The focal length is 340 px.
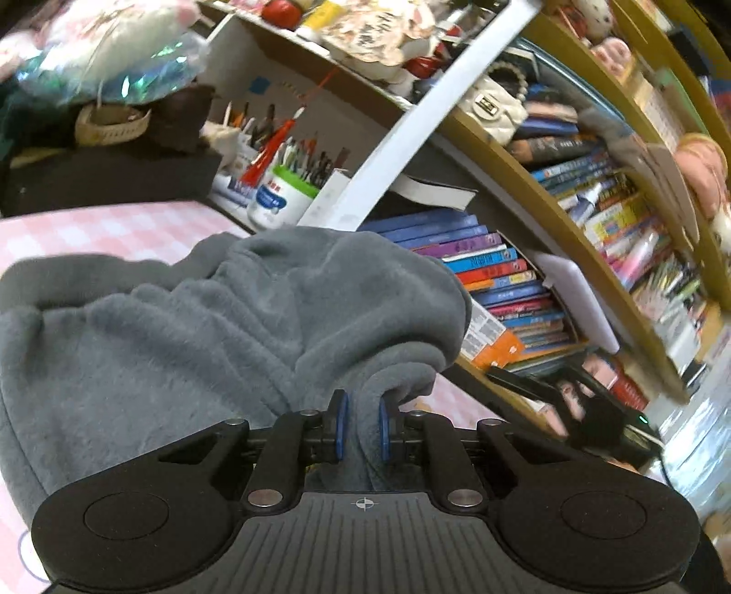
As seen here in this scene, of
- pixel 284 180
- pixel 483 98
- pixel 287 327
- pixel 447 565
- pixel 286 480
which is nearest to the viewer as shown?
pixel 447 565

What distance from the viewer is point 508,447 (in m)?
0.077

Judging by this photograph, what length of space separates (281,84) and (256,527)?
32.72 inches

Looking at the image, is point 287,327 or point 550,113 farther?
point 550,113

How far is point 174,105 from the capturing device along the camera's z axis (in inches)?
11.71

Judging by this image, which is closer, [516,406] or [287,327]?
[287,327]

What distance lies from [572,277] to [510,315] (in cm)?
14.5

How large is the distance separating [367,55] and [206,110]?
0.226 meters

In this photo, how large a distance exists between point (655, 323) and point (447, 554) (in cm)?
70.6

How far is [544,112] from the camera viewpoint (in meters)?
0.437

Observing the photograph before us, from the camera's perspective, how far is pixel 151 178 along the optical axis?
304mm

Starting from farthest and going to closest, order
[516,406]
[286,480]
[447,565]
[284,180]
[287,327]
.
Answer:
[516,406] → [284,180] → [287,327] → [286,480] → [447,565]

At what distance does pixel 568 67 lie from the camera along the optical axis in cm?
37.3

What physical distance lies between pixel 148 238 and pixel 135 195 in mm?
89

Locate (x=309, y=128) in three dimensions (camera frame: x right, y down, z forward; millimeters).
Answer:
(-122, -404, 654)

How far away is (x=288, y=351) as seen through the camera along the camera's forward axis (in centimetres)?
17.2

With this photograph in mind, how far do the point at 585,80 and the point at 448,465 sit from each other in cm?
67.9

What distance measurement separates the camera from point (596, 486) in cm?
5.3

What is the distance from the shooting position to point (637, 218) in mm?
506

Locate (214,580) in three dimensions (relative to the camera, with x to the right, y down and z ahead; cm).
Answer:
(-2.3, 3.9, 3.6)

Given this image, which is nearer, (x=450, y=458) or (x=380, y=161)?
(x=450, y=458)

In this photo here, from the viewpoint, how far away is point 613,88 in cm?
37.7

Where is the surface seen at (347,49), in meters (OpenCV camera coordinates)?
(-0.026, -0.370, 0.369)
